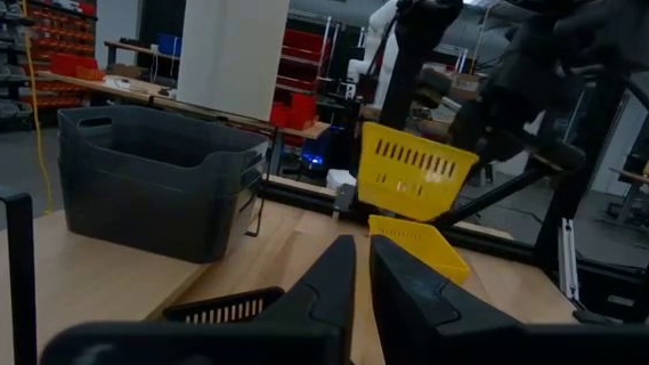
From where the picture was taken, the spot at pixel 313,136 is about 7.1 feet away.
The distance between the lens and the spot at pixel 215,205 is 1.3 feet.
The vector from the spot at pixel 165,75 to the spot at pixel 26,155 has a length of 4.4 feet.
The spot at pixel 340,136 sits 10.3 feet from the camera.
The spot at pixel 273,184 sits 2.7 feet from the camera.
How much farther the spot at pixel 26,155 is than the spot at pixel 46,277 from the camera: 8.9 feet.
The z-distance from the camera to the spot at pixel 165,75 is 12.0 feet.
